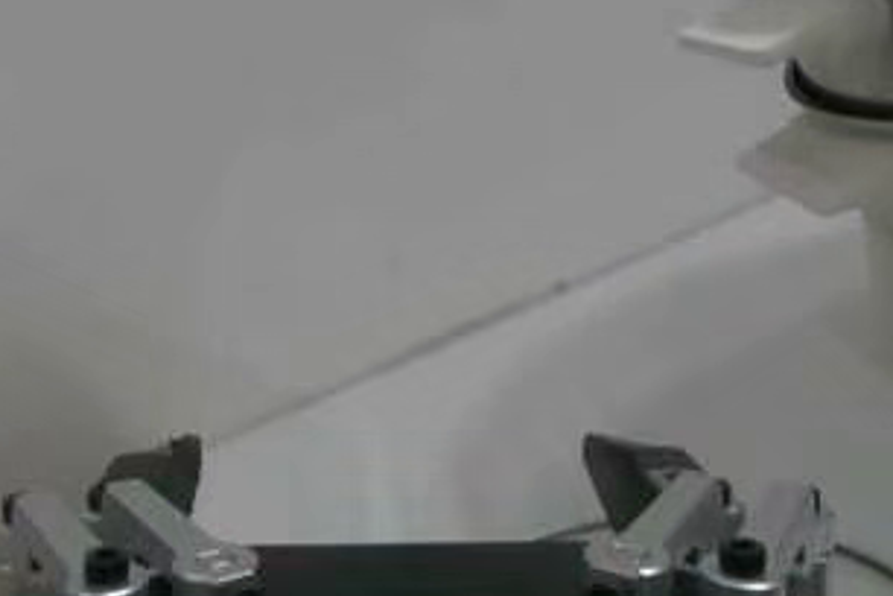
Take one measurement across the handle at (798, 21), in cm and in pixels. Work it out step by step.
Real span ~ 6.9 cm
Edges: (698, 21), (888, 21)
Span in the image = 888 - 698 = 190 px
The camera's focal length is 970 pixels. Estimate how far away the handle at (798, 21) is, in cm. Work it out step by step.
Depth = focal length * real span / span in the image = 970 * 6.9 / 190 = 35.2 cm
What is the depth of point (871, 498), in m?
0.372
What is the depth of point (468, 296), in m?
0.698
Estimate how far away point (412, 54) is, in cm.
65.4
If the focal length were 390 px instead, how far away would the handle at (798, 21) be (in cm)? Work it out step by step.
Depth = focal length * real span / span in the image = 390 * 6.9 / 190 = 14.2 cm
